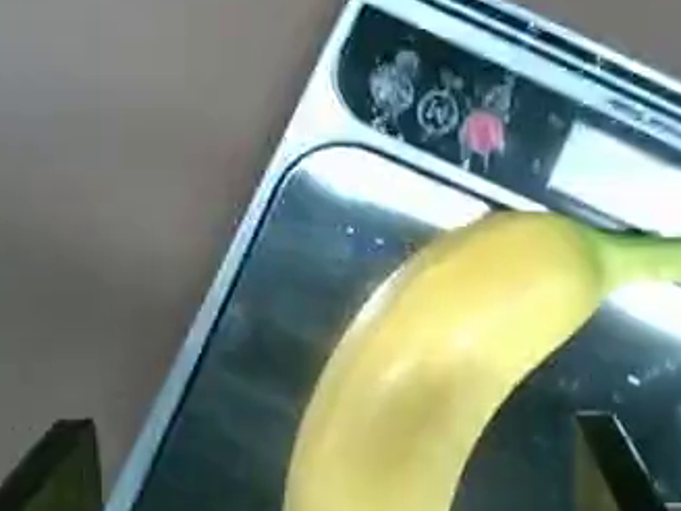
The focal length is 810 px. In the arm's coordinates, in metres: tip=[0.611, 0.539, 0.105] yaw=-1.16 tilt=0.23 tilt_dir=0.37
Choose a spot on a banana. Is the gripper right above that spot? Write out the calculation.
Banana: pixel (428, 360)
Going straight down, the gripper lands at: (349, 391)
Offset right in the picture ≈ 0.018 m
Offset up in the picture ≈ 0.007 m
Picture right, in the arm's axes = (cos(yaw), sin(yaw)) = (cos(-1.16), sin(-1.16)) = (0.399, -0.917)
Picture up, in the arm's axes = (-sin(yaw), cos(yaw)) = (0.917, 0.399)
Move = offset right × picture right + offset up × picture up = 0.018 × (0.399, -0.917) + 0.007 × (0.917, 0.399) = (0.014, -0.014) m
Goal = tip + move = (0.611, 0.539) + (0.014, -0.014) = (0.625, 0.525) m
Length of the move = √(0.014² + (-0.014)²) = 0.01980 m
Lined up (within 0.02 m)? 0.01980 < 0.02, so yes
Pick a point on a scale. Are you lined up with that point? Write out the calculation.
Scale: pixel (451, 106)
Going straight down, the gripper lands at: (349, 391)
Offset right in the picture ≈ 0.028 m
Offset up in the picture ≈ 0.072 m
Picture right, in the arm's axes = (cos(yaw), sin(yaw)) = (cos(-1.16), sin(-1.16)) = (0.399, -0.917)
Picture up, in the arm's axes = (-sin(yaw), cos(yaw)) = (0.917, 0.399)
Move = offset right × picture right + offset up × picture up = 0.028 × (0.399, -0.917) + 0.072 × (0.917, 0.399) = (0.077, 0.003) m
Goal = tip + move = (0.611, 0.539) + (0.077, 0.003) = (0.688, 0.542) m
Length of the move = √(0.077² + 0.003²) = 0.077 m
Lined up (within 0.02 m)? 0.077 ≥ 0.02, so no
